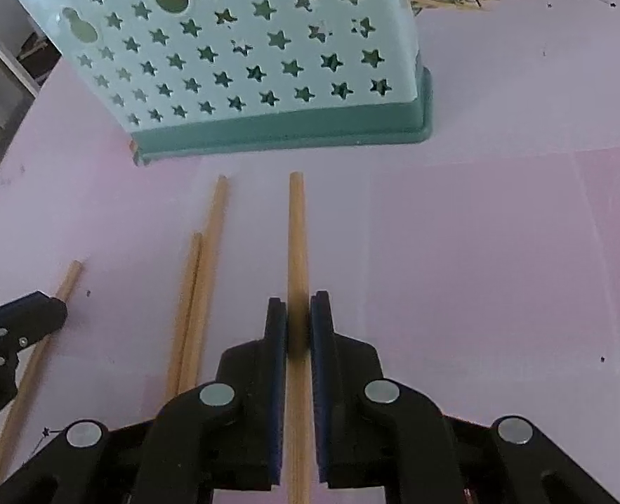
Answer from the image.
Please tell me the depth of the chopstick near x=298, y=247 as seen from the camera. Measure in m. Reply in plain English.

In camera coordinates, the chopstick near x=298, y=247 has a depth of 0.148 m.

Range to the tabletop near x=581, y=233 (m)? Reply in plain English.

The camera is separated from the tabletop near x=581, y=233 by 0.154 m.

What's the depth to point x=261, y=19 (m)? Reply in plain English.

The distance between the lens and point x=261, y=19 is 0.161 m.

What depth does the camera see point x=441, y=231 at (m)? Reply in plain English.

Seen from the camera, point x=441, y=231 lies at a depth of 0.178 m.

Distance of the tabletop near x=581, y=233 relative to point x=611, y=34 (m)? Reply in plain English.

The direct distance between point x=611, y=34 and the tabletop near x=581, y=233 works out to 0.151 m.

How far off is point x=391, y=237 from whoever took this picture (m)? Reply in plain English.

As far as I can tell, point x=391, y=237 is 0.185 m from the camera.

